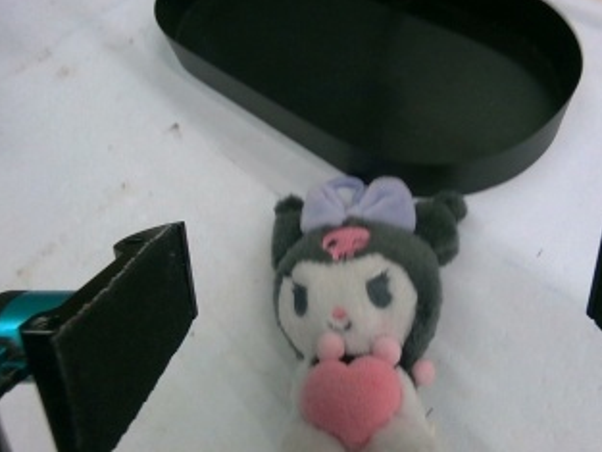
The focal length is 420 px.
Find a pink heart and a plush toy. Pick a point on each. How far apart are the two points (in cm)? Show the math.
Pink heart: pixel (352, 393), depth ≈ 12.2 cm
Plush toy: pixel (364, 243), depth ≈ 15.1 cm
Difference across the image ≈ 4.3 cm
Depth difference = 15.1 - 12.2 = 2.9 cm
Distance = √(difference across the image² + depth difference²) = √(4.3² + 2.9²) = 5.2 cm
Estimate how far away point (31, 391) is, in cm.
19.1
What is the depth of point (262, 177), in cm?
23.7
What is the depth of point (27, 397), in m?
0.190
